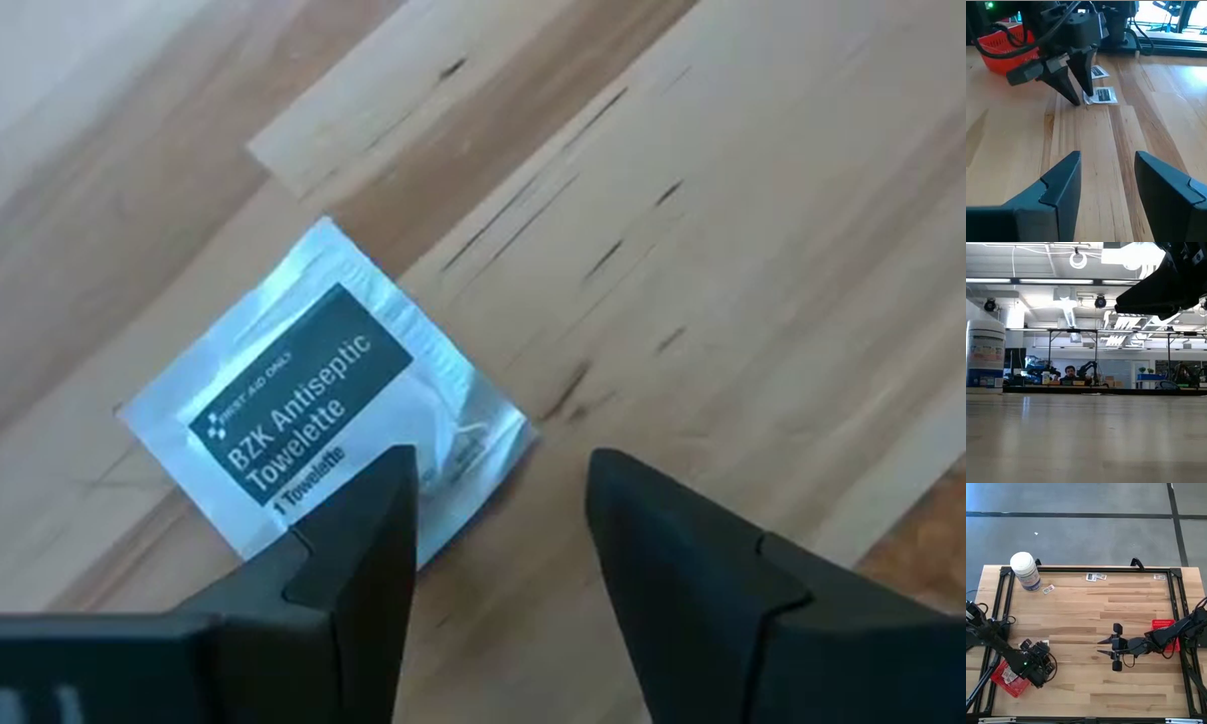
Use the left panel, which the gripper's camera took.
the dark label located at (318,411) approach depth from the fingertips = 0.007 m
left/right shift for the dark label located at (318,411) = left 0.034 m
